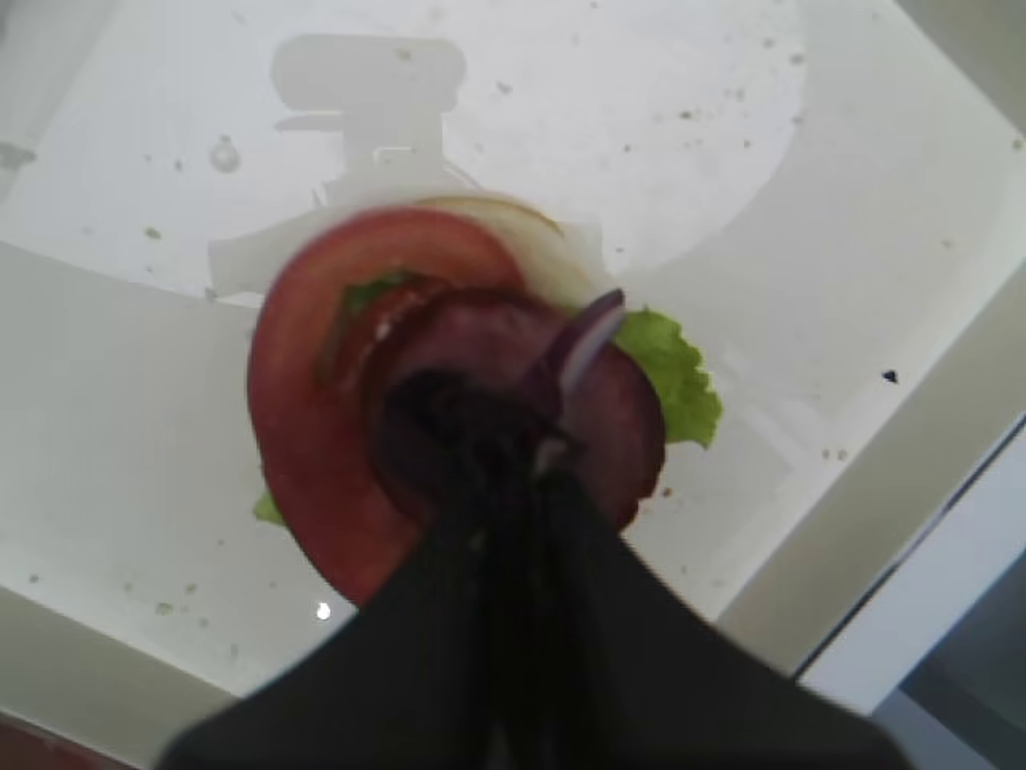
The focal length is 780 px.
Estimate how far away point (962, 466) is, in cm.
19.2
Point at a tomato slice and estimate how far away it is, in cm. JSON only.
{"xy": [355, 536], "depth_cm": 16.7}
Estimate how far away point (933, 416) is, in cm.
20.2
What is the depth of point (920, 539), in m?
0.194
